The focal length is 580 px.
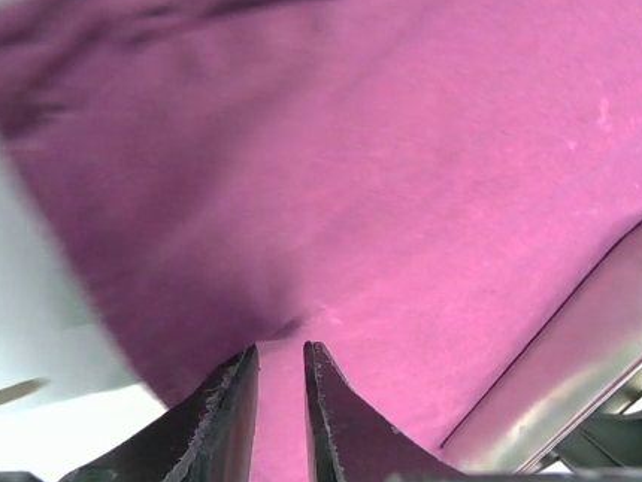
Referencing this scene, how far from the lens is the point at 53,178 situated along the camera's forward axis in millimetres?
82

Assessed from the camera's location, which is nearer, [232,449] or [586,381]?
[232,449]

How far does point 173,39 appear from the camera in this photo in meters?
0.077

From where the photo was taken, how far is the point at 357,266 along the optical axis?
0.147 m

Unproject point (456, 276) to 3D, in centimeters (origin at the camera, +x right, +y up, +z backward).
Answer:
(4.2, -1.1, -18.4)

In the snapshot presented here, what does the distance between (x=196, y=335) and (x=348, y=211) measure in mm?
44

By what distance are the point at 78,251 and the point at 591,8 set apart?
12.1 cm

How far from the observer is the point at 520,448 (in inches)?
11.53

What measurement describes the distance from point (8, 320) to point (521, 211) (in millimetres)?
143

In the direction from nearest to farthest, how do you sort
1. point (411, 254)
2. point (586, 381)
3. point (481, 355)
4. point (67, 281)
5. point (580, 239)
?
1. point (67, 281)
2. point (411, 254)
3. point (580, 239)
4. point (481, 355)
5. point (586, 381)

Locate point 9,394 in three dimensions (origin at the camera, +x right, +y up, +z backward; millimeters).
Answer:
(-60, -30, -111)

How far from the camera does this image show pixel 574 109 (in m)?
0.157

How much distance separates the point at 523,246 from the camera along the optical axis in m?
0.198

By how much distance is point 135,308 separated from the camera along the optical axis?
0.111m

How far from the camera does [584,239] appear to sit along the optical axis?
0.228 meters

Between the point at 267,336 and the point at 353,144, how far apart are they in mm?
57

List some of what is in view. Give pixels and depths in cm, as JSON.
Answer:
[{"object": "cloth", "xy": [421, 111], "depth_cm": 12.2}]

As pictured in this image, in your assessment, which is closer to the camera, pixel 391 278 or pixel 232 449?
pixel 232 449
